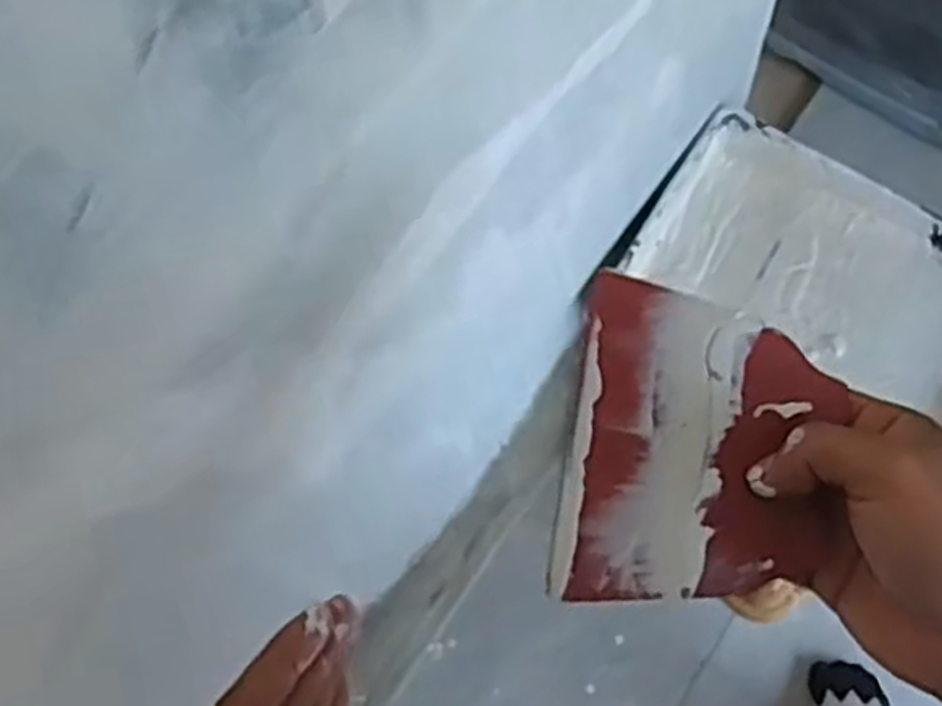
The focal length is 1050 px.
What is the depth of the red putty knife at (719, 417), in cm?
40.7
